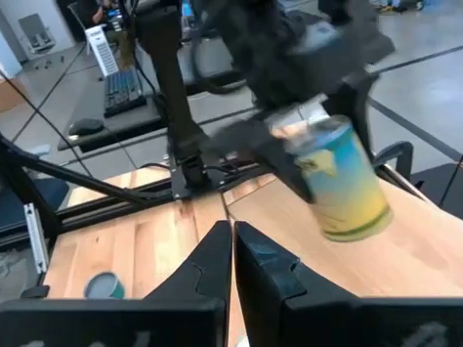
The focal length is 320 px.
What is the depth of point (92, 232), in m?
0.735
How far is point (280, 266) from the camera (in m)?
0.071
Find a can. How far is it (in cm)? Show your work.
Location: (351, 209)
Edges: (314, 123), (363, 238)
Span in the image = sqrt((363 - 314)^2 + (238 - 123)^2) = 125 px
Actual span: about 11.4 cm
Depth = focal length * actual span / span in the image = 320 * 11.4 / 125 = 29.2 cm
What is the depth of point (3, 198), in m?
1.787
